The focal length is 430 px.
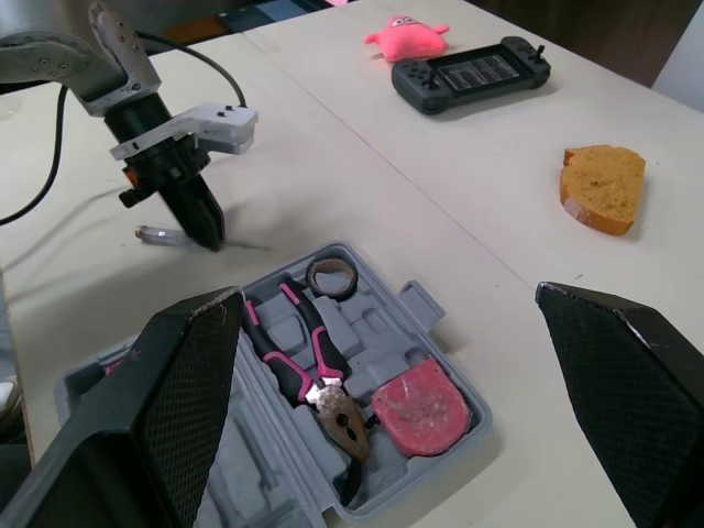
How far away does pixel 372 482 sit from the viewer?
26.6cm

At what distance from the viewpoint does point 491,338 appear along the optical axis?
35.1cm

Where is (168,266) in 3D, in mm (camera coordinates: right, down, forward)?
(-162, 2, 373)

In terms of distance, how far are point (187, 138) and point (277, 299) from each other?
5.76 inches

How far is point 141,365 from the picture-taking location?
63mm

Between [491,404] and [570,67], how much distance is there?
591 millimetres

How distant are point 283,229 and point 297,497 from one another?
0.780 ft

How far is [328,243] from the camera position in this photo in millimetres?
380

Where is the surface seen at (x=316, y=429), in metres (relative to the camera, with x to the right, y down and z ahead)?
(-0.025, 0.107, 0.278)

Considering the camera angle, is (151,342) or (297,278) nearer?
(151,342)

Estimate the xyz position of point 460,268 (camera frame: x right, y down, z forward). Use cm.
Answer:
(9.7, 0.4, 40.1)

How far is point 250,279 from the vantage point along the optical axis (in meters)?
0.370

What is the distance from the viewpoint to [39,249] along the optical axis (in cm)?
39.3

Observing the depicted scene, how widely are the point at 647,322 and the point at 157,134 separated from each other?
1.101 feet

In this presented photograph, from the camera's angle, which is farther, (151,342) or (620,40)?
(620,40)

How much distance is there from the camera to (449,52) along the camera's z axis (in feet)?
2.159

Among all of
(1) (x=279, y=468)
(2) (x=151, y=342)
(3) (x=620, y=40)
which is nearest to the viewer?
(2) (x=151, y=342)

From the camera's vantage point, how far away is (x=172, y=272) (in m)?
0.370

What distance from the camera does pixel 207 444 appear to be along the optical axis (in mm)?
75

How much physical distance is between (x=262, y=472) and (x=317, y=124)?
414 mm

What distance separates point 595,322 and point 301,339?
0.875 feet

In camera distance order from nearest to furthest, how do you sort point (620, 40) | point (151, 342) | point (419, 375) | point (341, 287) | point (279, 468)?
1. point (151, 342)
2. point (279, 468)
3. point (419, 375)
4. point (341, 287)
5. point (620, 40)
